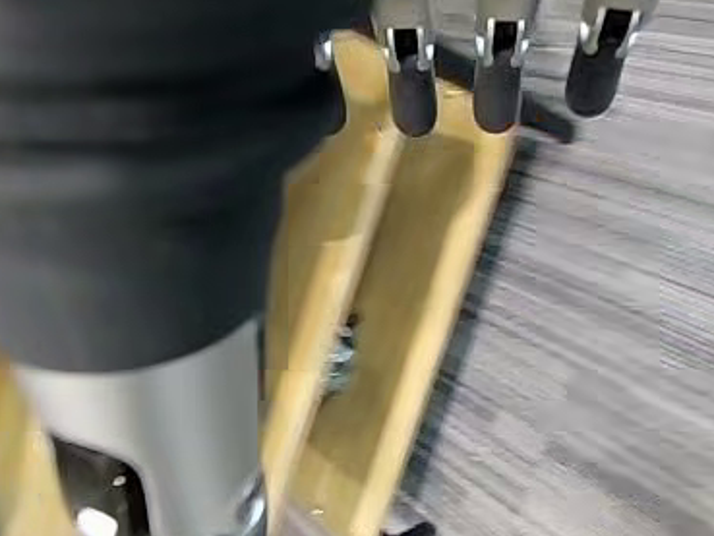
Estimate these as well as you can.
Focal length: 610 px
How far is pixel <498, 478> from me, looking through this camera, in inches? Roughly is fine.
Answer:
28 in
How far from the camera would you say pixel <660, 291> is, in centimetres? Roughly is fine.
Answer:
61 cm
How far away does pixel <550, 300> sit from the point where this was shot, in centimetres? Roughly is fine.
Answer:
68 cm
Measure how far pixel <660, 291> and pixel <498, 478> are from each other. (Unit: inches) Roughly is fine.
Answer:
11 in
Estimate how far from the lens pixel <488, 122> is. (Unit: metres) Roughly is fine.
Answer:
0.20 m
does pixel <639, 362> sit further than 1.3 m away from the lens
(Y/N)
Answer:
N
